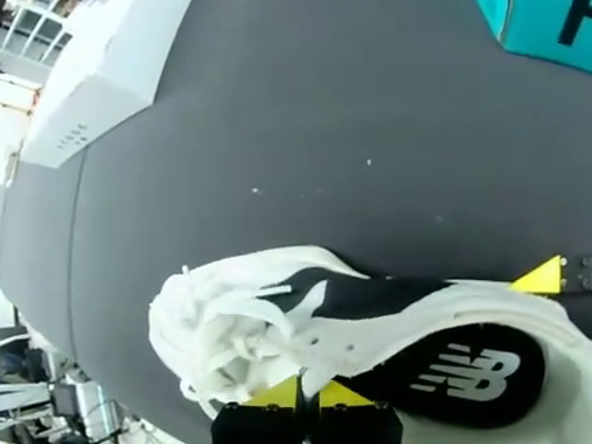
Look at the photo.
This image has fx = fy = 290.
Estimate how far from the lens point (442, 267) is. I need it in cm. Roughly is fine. about 17 centimeters
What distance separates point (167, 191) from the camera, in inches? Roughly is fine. about 11 inches
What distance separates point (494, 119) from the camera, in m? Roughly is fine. about 0.17 meters
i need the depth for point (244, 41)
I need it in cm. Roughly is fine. about 28 centimeters
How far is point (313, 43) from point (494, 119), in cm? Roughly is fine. about 17 centimeters
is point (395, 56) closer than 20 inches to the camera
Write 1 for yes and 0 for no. 1
